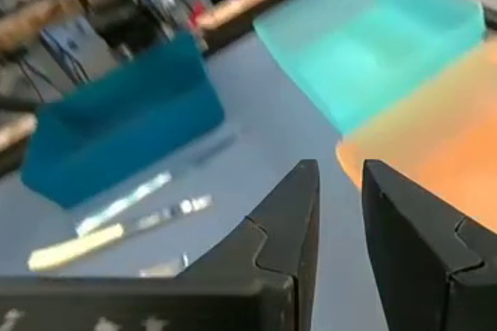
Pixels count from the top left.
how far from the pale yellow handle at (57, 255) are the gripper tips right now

About 0.445 m straight-line.

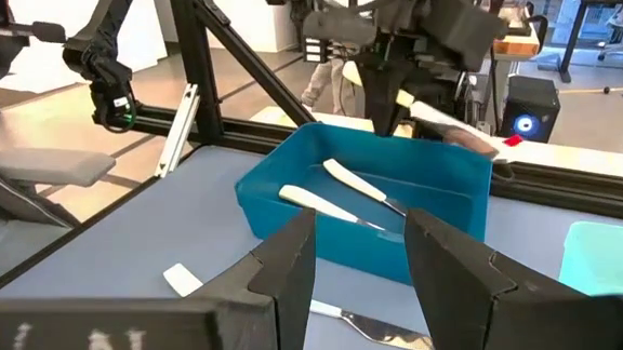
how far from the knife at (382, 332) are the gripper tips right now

About 0.230 m straight-line.

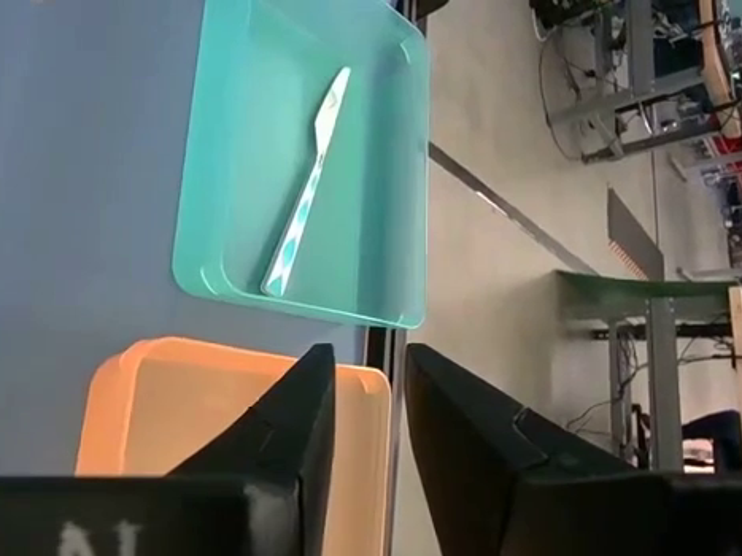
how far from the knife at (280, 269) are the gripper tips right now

About 0.271 m straight-line.

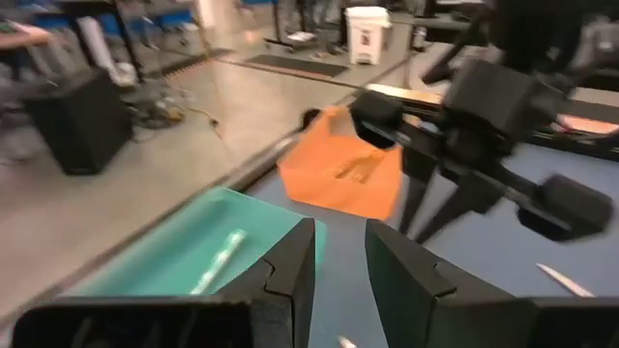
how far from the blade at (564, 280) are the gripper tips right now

About 0.406 m straight-line.

